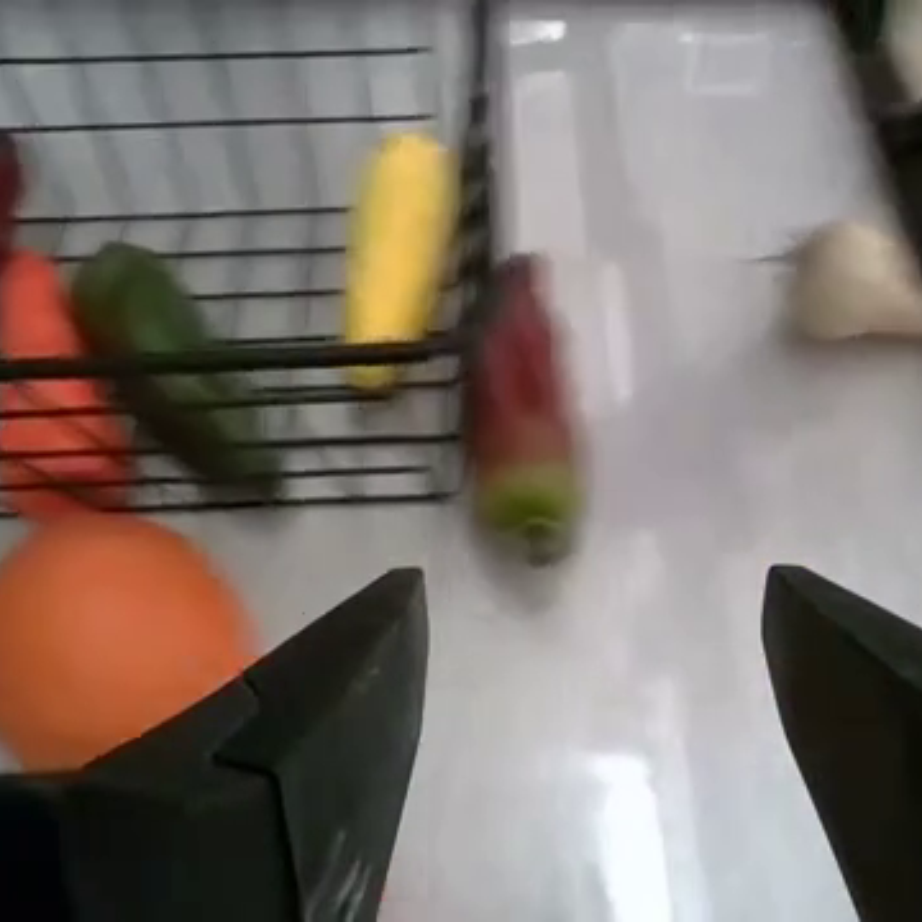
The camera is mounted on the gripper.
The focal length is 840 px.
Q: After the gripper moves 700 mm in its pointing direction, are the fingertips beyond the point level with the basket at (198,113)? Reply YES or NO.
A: YES
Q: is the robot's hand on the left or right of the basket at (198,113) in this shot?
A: right
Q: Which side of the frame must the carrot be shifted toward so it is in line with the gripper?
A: right
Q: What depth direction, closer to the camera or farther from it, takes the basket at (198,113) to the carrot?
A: closer
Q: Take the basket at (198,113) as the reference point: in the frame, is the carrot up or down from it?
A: down
